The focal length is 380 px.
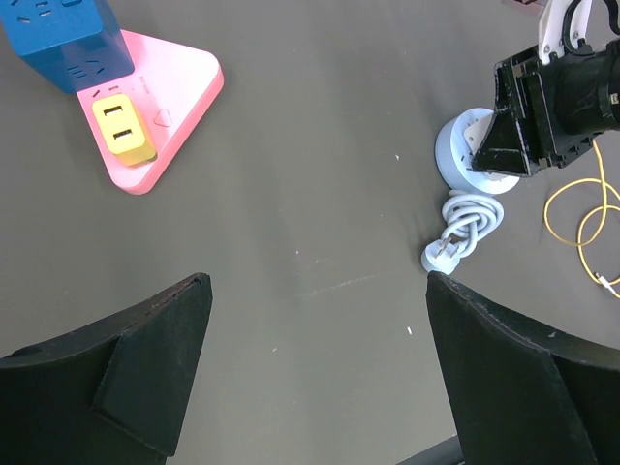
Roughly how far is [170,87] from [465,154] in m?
0.301

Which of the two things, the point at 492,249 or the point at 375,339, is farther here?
the point at 492,249

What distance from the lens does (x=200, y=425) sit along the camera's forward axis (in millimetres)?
322

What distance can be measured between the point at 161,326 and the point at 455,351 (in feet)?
0.287

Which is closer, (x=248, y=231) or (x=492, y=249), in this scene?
(x=248, y=231)

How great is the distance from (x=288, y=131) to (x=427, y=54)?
207 millimetres

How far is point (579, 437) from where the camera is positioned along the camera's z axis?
63 mm

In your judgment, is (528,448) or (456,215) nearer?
(528,448)

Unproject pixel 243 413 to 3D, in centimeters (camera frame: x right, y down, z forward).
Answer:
(-6.3, 16.0, 33.3)

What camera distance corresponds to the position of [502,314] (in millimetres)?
99

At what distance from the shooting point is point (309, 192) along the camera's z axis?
1.251 ft

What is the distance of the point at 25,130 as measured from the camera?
0.314 meters

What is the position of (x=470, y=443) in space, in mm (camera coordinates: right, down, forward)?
(44, 59, 105)

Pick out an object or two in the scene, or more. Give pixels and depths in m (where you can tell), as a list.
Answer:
- blue block (63, 39): 0.248 m
- pink triangular hub (179, 92): 0.314 m
- yellow wire (603, 179)
- yellow two-slot block (121, 126): 0.262 m

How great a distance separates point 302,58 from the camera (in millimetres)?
400

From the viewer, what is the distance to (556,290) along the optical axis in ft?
1.505

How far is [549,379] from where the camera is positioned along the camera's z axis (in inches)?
2.71

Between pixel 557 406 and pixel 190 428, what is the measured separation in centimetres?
32.3
